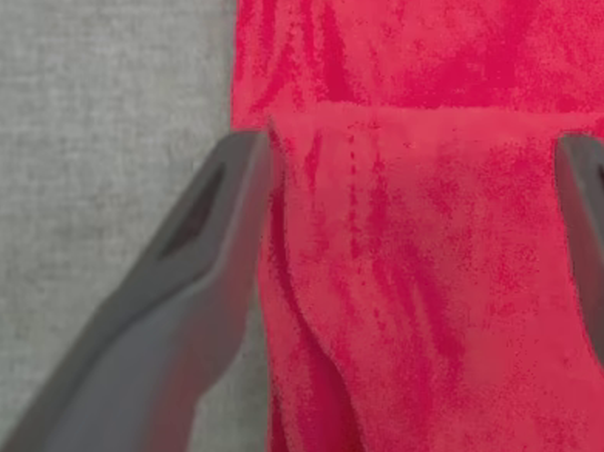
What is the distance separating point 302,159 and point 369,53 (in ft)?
0.093

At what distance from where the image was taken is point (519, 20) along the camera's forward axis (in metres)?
0.153

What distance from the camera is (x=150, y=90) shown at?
5.76 inches

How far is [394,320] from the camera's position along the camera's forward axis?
0.140 m

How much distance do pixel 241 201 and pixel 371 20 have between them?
6.9 cm

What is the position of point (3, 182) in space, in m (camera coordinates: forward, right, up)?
(0.144, -0.052, 0.008)

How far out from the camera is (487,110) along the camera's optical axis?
0.476ft

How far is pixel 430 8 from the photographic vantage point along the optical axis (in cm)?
15.0

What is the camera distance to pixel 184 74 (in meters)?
0.147

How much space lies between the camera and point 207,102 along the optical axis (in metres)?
0.146

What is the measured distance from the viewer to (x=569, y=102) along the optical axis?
0.151 meters

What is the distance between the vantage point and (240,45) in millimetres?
143

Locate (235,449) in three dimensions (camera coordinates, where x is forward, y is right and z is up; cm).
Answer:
(14.4, -1.1, -3.9)

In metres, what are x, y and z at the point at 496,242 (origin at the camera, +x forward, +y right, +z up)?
(0.143, 0.037, -0.004)

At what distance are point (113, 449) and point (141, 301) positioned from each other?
16mm

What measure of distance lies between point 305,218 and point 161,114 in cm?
3.4

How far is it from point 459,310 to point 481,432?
22 mm

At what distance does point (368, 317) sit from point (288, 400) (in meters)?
0.019
